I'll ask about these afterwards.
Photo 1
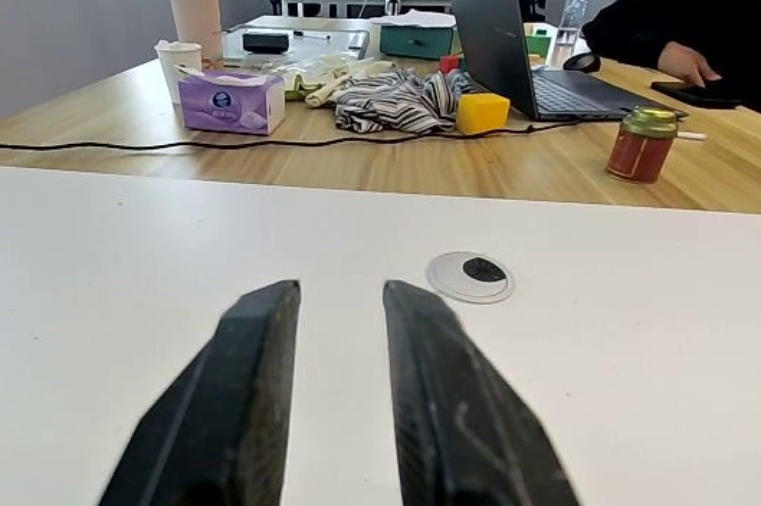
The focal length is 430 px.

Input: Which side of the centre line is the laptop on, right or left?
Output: Right
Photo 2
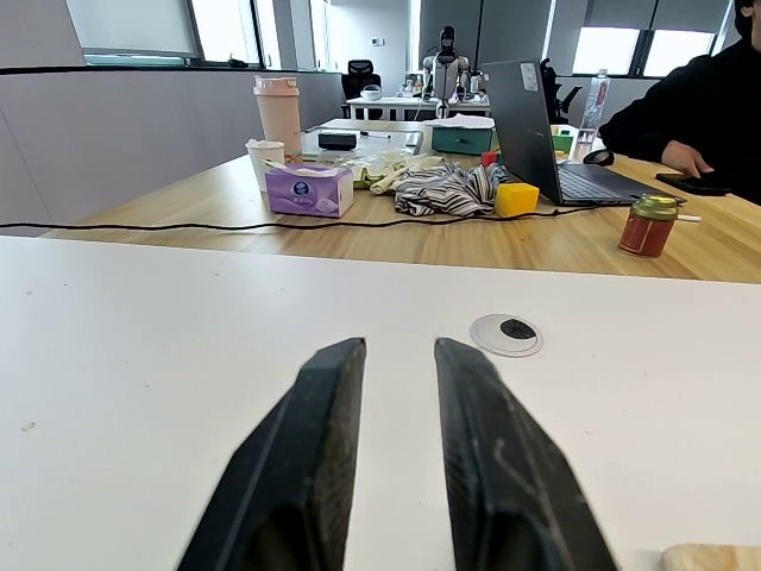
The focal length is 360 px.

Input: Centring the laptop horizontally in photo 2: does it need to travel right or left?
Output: Left
